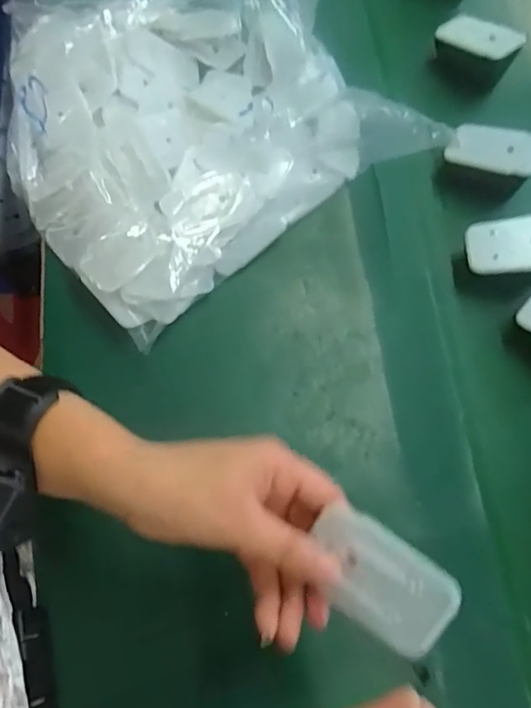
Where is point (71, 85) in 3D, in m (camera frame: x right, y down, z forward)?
(-0.150, -0.205, 0.429)

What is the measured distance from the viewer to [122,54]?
1.477 ft

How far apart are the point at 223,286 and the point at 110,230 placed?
0.303ft

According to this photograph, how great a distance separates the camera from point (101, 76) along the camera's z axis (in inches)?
17.17

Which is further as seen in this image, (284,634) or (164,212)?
(164,212)

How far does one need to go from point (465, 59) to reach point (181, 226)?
317 millimetres

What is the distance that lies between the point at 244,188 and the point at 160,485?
0.819 feet

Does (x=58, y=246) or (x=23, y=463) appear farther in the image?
(x=58, y=246)

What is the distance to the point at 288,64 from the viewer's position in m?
0.444

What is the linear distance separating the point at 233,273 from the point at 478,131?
231mm

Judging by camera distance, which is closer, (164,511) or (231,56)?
(164,511)

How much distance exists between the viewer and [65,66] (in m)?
0.425

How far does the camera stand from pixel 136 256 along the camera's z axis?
1.306 ft

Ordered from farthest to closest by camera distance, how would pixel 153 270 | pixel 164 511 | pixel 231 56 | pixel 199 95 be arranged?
pixel 231 56, pixel 199 95, pixel 153 270, pixel 164 511

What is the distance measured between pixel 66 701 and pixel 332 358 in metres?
0.311

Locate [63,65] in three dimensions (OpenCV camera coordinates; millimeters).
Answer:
(-154, -218, 425)

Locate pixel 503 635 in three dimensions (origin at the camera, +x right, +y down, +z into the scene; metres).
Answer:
(0.156, 0.188, 0.389)

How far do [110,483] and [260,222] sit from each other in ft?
0.807

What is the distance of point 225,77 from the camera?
497mm

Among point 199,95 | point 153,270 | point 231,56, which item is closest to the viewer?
point 153,270

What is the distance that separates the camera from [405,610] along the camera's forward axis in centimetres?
26.1

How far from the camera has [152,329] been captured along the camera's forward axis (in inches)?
15.65

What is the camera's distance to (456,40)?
0.521 meters
